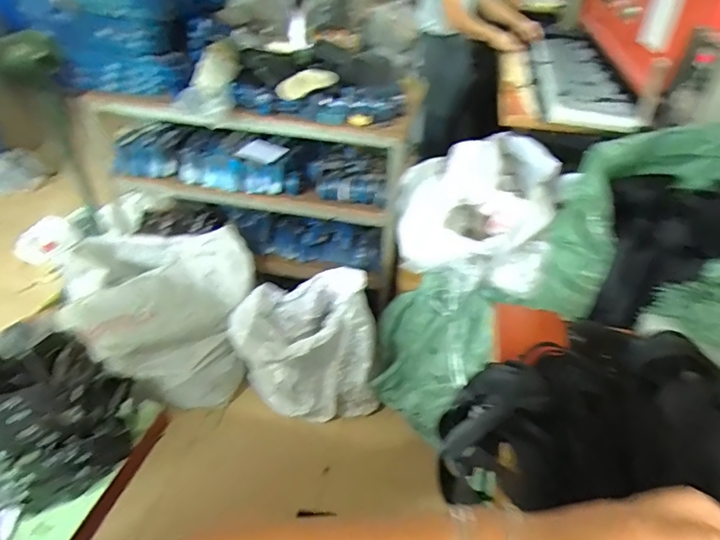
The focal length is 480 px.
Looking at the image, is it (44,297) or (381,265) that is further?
(44,297)

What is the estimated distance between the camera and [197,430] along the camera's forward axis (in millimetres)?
1750

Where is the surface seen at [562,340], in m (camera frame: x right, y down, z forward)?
(0.328, 0.114, 0.762)

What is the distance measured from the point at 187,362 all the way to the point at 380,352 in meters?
0.677

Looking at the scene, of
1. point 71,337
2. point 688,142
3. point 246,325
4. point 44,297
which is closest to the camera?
point 71,337

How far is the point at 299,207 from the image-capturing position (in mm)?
1782

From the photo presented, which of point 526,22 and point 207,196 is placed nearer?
point 207,196

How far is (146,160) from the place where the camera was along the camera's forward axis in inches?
67.66

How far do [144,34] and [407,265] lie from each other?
1.073 m

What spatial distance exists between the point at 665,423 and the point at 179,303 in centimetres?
146.3

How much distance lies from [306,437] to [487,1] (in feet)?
6.820

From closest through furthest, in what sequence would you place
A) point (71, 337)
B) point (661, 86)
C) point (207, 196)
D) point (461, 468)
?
1. point (461, 468)
2. point (71, 337)
3. point (661, 86)
4. point (207, 196)

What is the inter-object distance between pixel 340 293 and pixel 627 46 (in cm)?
145.3

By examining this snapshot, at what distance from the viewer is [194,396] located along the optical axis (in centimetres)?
172.9

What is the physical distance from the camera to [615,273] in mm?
810

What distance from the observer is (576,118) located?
1.598 metres

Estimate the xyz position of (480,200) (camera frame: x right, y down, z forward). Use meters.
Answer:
(0.396, -0.227, 1.555)

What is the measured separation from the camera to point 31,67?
62.19 inches

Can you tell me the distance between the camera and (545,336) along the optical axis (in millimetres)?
773

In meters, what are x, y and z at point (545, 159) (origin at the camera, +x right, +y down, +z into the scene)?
(0.649, -0.386, 1.652)

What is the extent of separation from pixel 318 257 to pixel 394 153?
0.588 meters

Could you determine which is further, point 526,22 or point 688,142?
point 526,22

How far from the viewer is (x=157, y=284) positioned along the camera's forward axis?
1.662 meters
